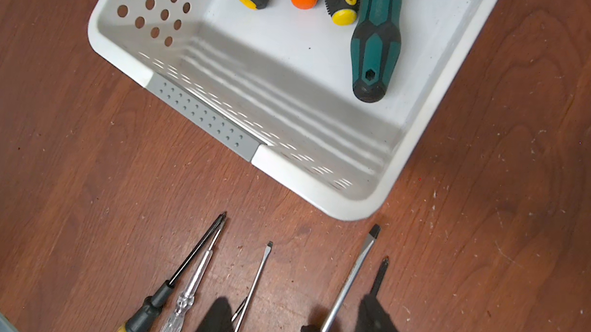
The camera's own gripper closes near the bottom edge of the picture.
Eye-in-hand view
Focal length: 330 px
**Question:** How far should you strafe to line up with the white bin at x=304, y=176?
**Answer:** 0.5 cm to the right

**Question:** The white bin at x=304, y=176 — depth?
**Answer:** 15.7 cm

